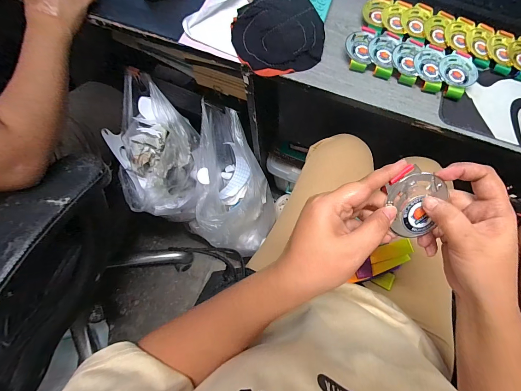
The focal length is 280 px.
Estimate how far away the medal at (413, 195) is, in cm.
25.8
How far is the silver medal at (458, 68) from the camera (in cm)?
45.8
